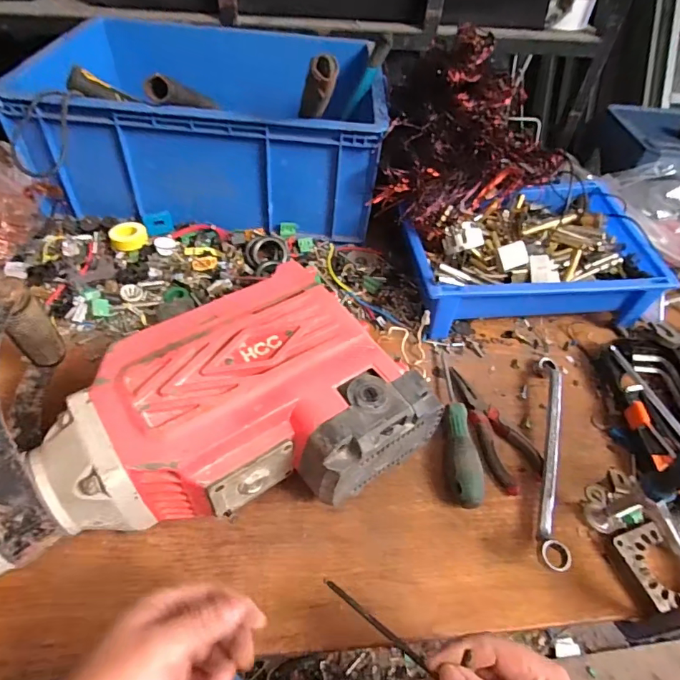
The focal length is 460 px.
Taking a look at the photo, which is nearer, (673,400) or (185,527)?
(185,527)

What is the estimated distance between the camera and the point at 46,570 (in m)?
0.38

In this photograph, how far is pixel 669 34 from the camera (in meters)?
1.38

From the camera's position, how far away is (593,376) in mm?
576

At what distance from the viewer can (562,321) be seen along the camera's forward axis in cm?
63.0

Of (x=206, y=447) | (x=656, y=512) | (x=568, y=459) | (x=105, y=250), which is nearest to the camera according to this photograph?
(x=206, y=447)

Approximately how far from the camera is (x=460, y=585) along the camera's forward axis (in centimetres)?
40.7

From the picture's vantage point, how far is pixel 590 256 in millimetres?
584

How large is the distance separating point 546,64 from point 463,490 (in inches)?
55.83

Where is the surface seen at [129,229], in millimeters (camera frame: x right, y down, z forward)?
(-291, -153, 639)

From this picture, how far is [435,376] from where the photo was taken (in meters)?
0.56

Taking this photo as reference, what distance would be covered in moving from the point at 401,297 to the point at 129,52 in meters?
0.67

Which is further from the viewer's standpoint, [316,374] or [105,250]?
[105,250]

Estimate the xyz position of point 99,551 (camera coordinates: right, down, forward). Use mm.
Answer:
(-208, 182, 398)

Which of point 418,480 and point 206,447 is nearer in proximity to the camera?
point 206,447

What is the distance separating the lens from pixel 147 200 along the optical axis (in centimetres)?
64.4

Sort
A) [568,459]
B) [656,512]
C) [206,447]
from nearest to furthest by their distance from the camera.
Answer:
1. [206,447]
2. [656,512]
3. [568,459]

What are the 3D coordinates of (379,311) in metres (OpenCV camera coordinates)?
(0.053, -0.038, 0.616)

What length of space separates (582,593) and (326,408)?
0.28 metres

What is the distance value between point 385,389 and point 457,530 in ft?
0.53

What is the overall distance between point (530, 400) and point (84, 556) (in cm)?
48.6

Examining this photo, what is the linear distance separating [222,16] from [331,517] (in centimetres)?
85.5

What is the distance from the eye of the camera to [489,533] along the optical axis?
1.433ft
